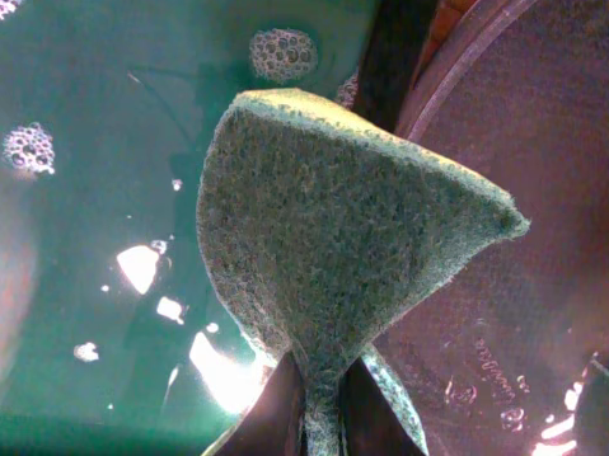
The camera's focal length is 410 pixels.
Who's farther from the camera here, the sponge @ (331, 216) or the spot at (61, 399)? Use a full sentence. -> Measured from the camera, the farther of the sponge @ (331, 216) and the spot at (61, 399) is the spot at (61, 399).
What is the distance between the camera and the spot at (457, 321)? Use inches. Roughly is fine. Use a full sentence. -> The distance from the camera to the spot at (457, 321) is 8 in.
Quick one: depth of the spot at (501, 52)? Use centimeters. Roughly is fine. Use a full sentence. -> In camera coordinates, the spot at (501, 52) has a depth of 16 cm.
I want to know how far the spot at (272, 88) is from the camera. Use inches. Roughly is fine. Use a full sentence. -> Measured from the camera, the spot at (272, 88) is 6 in away.
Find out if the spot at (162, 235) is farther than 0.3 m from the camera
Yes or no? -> no
